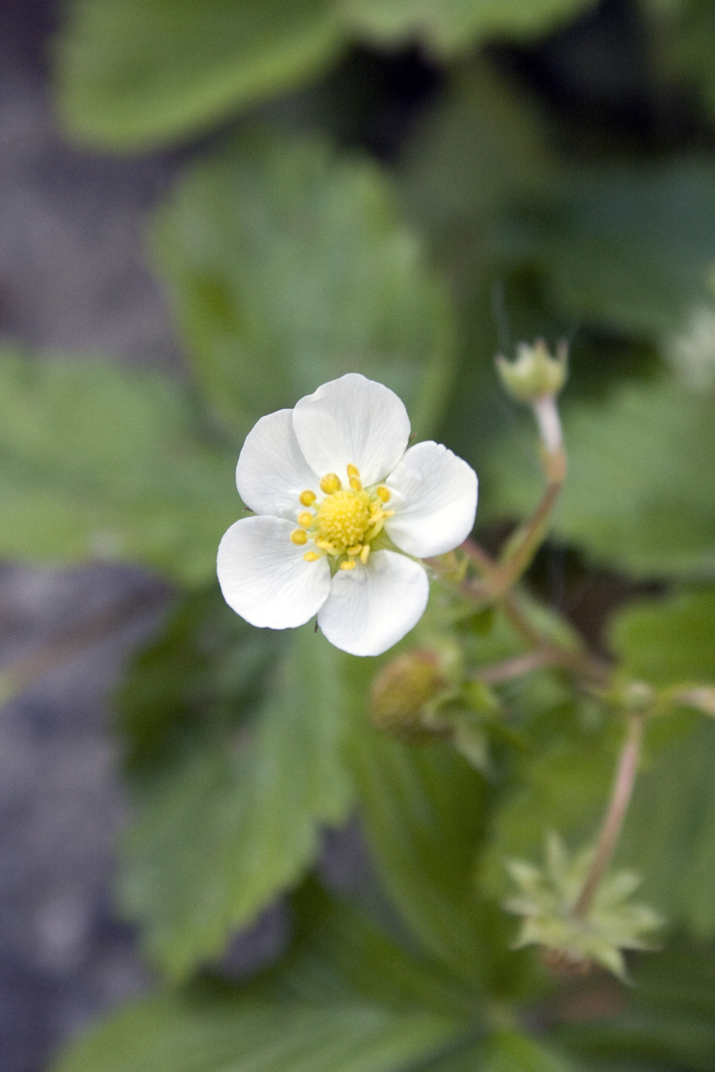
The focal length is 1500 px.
The estimated depth of the white flower from the camera is 9.4 cm.
The width across the white flower works out to 1.6 cm.
